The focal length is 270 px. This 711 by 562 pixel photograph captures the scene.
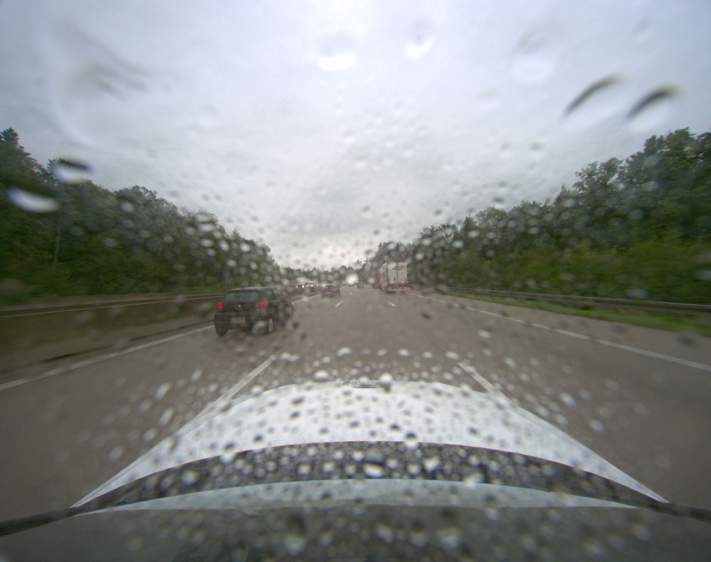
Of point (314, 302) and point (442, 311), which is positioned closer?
point (442, 311)

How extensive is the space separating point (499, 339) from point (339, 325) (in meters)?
5.07

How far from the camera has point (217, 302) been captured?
624cm

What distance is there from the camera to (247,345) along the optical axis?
244 inches

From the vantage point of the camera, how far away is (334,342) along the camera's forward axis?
6.84 metres

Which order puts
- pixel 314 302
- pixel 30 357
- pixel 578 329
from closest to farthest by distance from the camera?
pixel 30 357, pixel 578 329, pixel 314 302

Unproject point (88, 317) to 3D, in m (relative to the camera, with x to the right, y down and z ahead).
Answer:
(-6.60, 0.92, 6.46)

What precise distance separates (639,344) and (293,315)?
11.5m

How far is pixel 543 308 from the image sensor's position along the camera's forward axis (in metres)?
13.0

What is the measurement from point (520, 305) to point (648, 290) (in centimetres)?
499

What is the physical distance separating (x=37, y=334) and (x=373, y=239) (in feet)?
91.5

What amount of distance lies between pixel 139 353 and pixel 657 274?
19154 millimetres

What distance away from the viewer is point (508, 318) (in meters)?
10.3

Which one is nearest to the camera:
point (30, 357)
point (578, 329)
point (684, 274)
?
point (30, 357)

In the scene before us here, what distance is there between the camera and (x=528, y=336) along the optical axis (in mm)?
7138

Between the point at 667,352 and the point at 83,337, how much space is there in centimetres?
1272

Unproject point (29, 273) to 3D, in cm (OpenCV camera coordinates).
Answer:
(-4945, -89, 3976)

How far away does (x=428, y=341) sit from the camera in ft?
22.0

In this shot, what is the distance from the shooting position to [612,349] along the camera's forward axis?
222 inches

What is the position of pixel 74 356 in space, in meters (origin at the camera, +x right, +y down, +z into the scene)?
(-6.43, 1.70, 5.98)

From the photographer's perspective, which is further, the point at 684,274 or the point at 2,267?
the point at 2,267

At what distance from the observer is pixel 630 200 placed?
31368mm
